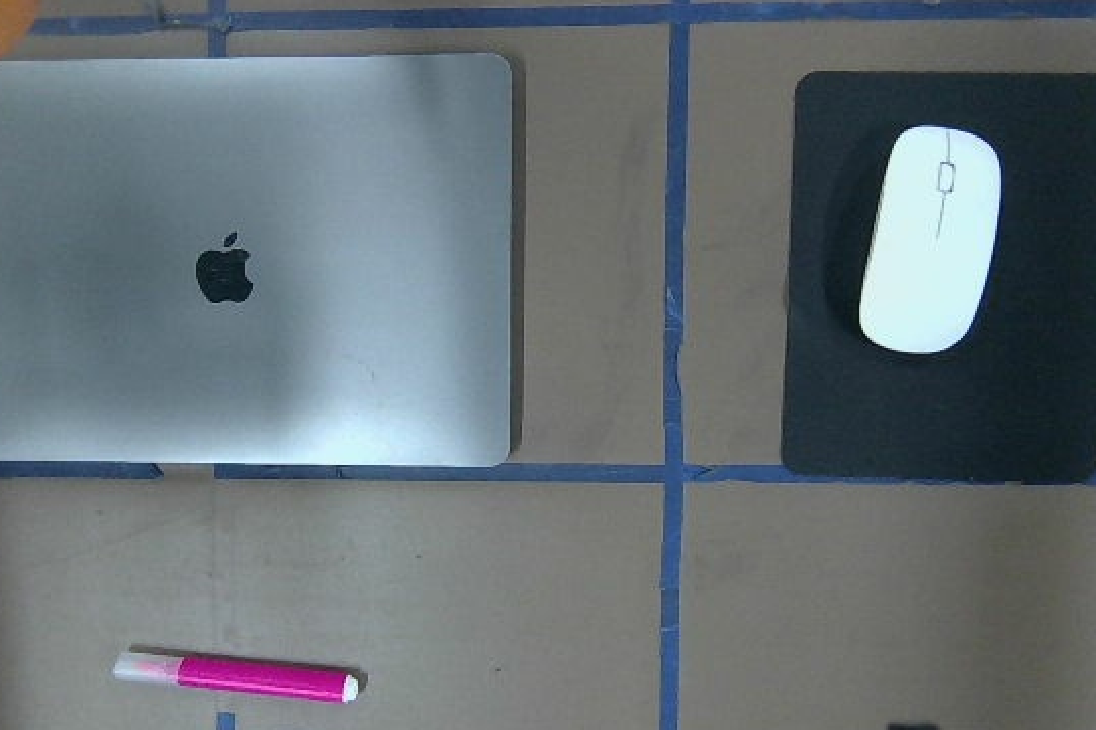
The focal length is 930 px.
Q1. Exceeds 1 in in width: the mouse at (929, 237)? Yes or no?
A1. yes

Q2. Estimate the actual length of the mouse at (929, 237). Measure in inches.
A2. 4.4 in

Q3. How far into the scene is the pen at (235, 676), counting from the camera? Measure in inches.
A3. 20.2 in

